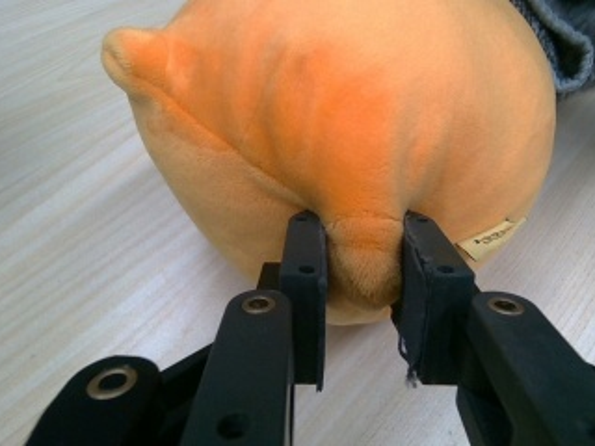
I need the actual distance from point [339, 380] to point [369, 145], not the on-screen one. 0.101 m
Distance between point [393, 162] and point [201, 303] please 0.112 m
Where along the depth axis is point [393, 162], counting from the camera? 0.084 m
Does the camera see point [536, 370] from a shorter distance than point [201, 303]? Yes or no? Yes
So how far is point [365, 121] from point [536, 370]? 0.054 m
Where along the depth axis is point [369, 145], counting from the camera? 0.083 m
